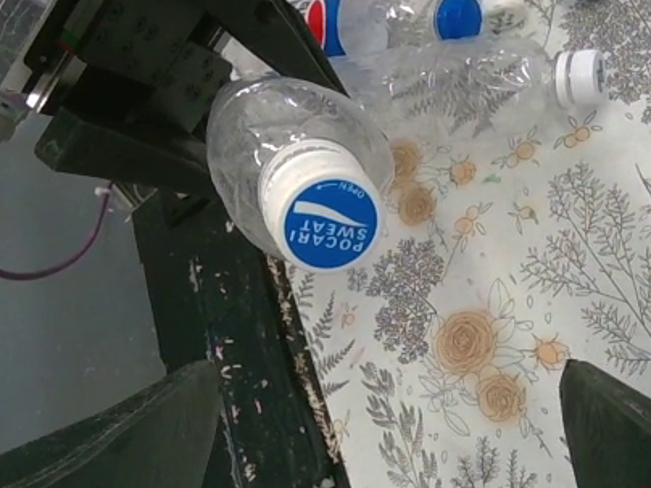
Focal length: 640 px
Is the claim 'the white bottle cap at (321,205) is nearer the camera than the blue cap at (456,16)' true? yes
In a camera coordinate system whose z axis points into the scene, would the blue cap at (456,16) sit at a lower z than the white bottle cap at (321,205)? no
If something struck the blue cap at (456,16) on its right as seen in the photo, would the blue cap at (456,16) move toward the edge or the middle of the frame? the middle
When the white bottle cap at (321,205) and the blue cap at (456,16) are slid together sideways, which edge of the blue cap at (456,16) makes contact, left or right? left
